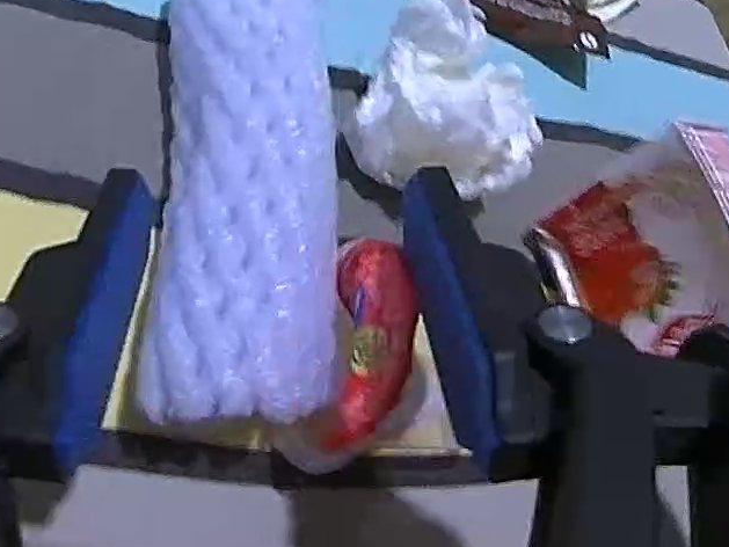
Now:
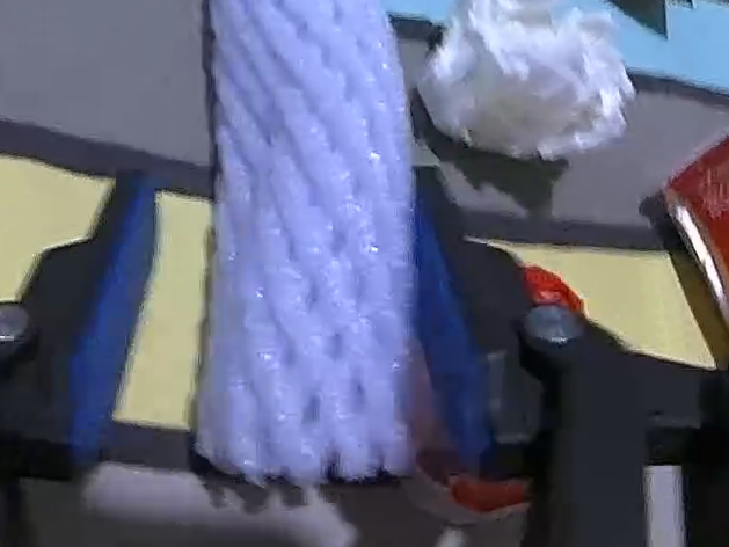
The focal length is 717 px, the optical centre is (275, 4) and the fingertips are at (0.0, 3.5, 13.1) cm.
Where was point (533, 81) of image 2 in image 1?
[446, 128]
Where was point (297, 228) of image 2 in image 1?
[235, 255]
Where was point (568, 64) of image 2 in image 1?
[478, 113]
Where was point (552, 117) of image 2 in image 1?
[465, 160]
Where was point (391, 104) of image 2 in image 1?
[322, 145]
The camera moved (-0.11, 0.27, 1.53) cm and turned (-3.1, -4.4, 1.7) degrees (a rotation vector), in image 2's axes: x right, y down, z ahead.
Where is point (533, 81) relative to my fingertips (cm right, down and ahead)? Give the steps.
Same point in image 1: (446, 128)
Lens distortion: too large to triangulate
Depth by eye ~ 13.6 cm
Right of the camera ~ 5.2 cm
Down from the camera ~ 1.5 cm
From the fingertips = (right, down, depth) - fingertips = (5.2, 1.5, 13.6) - (0.0, 3.5, 13.1) = (5.2, -2.0, 0.5) cm
Would the fingertips close on that exact spot? no
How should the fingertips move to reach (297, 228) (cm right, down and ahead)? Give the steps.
Same point in image 1: (235, 255)
Lens distortion: too large to triangulate
Depth by eye ~ 9.9 cm
Right of the camera = (x - centre x) * depth / focal length = (297 - 275) * 9.9 / 717 = 0.3 cm
Down from the camera = (y - centre y) * depth / focal length = (228 - 4) * 9.9 / 717 = 3.1 cm
From the fingertips = (right, down, depth) - fingertips = (0.3, 3.1, 9.9) - (0.0, 3.5, 13.1) = (0.3, -0.4, -3.2) cm
Would the fingertips close on that exact spot? maybe
